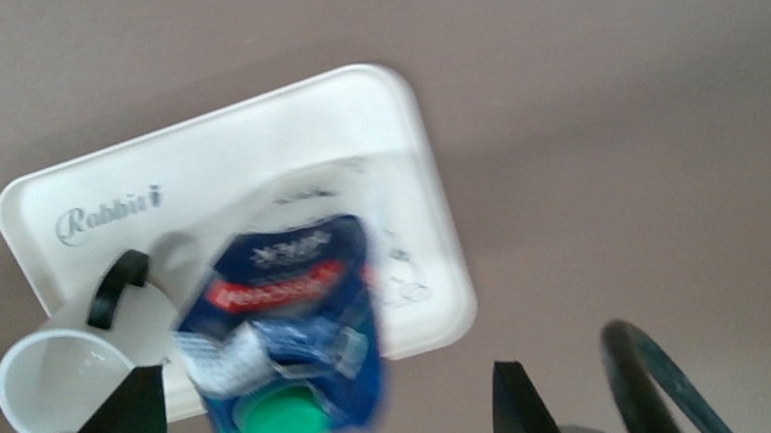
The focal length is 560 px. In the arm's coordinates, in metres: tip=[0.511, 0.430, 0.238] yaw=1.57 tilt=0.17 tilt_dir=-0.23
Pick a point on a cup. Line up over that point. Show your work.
Cup: at (52, 383)
Where the gripper would land: (358, 165)
Error right in the image ≈ -0.208 m
Error up in the image ≈ -0.137 m
Image right, in the arm's axes = (cos(yaw), sin(yaw)) = (cos(1.57), sin(1.57)) = (0.001, 1.000)
Image up, in the arm's axes = (-sin(yaw), cos(yaw)) = (-1.000, 0.001)
Move = error right · image right + error up · image up = -0.208 · (0.001, 1.000) + (-0.137) · (-1.000, 0.001) = (0.137, -0.208) m
New position = tip + move = (0.511, 0.430) + (0.137, -0.208) = (0.648, 0.222) m
Length of the move = √(0.137² + (-0.208)²) = 0.249 m
Already lined up (within 0.02 m)? 0.249 ≥ 0.02, so no
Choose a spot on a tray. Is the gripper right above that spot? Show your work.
Tray: at (335, 145)
Where the gripper would land: (358, 165)
Error right in the image ≈ -0.016 m
Error up in the image ≈ 0.015 m
Image right, in the arm's axes = (cos(yaw), sin(yaw)) = (cos(1.57), sin(1.57)) = (0.001, 1.000)
Image up, in the arm's axes = (-sin(yaw), cos(yaw)) = (-1.000, 0.001)
Move = error right · image right + error up · image up = -0.016 · (0.001, 1.000) + 0.015 · (-1.000, 0.001) = (-0.015, -0.016) m
New position = tip + move = (0.511, 0.430) + (-0.015, -0.016) = (0.496, 0.414) m
Length of the move = √((-0.015)² + (-0.016)²) = 0.022 m
Lined up (within 0.02 m)? 0.022 ≥ 0.02, so no
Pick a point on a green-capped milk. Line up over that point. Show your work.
Green-capped milk: at (284, 326)
Where the gripper would land: (358, 165)
Error right in the image ≈ -0.021 m
Error up in the image ≈ -0.013 m
Image right, in the arm's axes = (cos(yaw), sin(yaw)) = (cos(1.57), sin(1.57)) = (0.001, 1.000)
Image up, in the arm's axes = (-sin(yaw), cos(yaw)) = (-1.000, 0.001)
Move = error right · image right + error up · image up = -0.021 · (0.001, 1.000) + (-0.013) · (-1.000, 0.001) = (0.013, -0.021) m
New position = tip + move = (0.511, 0.430) + (0.013, -0.021) = (0.524, 0.409) m
Length of the move = √(0.013² + (-0.021)²) = 0.025 m
Already lined up (within 0.02 m)? 0.025 ≥ 0.02, so no
